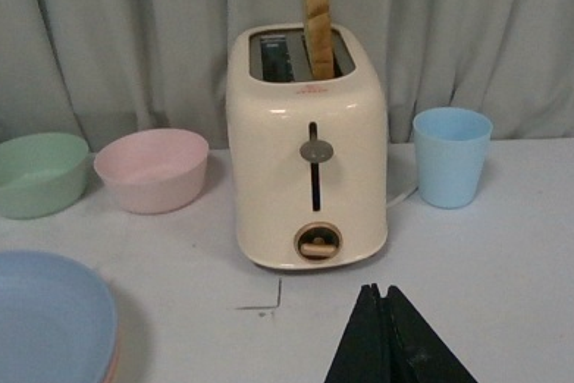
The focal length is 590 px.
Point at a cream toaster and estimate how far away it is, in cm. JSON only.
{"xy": [306, 137], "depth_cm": 44.2}
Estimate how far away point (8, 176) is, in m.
0.643
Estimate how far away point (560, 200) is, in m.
0.605
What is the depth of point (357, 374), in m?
0.076
